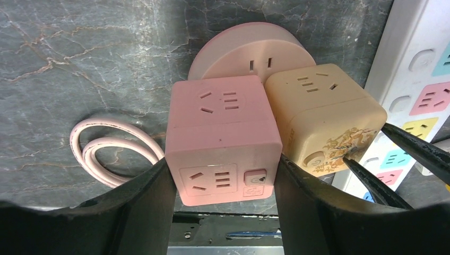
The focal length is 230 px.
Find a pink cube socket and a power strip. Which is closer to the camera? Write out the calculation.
Pink cube socket: at (224, 145), depth ~ 11.1 cm
Power strip: at (408, 79), depth ~ 18.2 cm
Depths: 11.1 < 18.2
Closer: pink cube socket
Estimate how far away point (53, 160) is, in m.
0.244
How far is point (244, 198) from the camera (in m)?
0.146
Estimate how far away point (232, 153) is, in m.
0.115
